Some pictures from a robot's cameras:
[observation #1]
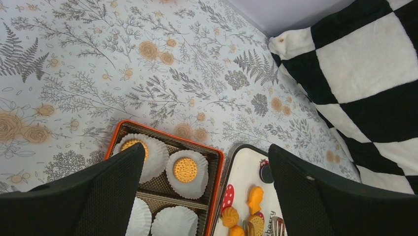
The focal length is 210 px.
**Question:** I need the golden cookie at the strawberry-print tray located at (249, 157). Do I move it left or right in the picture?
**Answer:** Right

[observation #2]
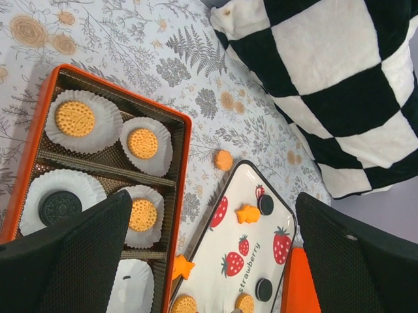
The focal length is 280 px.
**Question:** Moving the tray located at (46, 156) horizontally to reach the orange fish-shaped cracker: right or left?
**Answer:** Right

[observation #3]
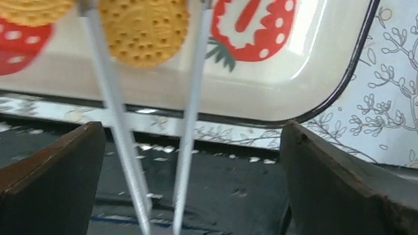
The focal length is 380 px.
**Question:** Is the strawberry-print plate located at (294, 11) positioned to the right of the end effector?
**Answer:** Yes

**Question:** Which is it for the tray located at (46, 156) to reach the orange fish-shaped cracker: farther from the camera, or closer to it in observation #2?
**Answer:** Farther

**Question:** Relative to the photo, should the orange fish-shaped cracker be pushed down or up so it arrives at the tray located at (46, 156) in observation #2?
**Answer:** Up

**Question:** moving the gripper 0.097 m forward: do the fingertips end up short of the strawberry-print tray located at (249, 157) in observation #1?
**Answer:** Yes

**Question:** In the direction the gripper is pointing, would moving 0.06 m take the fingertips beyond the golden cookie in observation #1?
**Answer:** No

